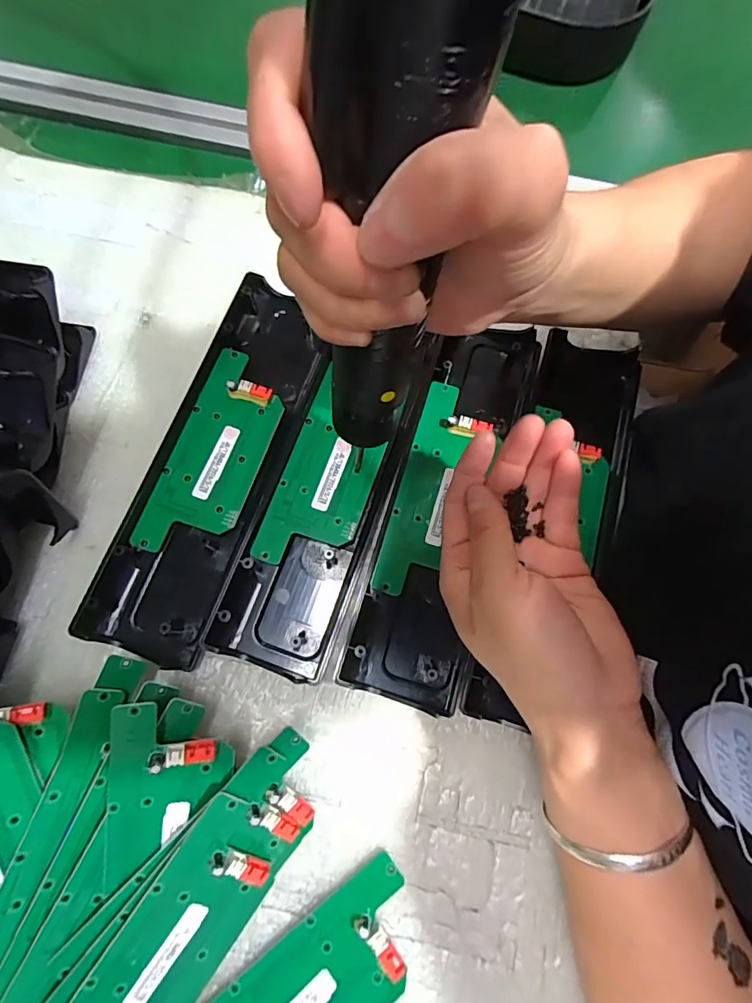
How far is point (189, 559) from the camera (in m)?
0.273
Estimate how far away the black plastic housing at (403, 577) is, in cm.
28.5
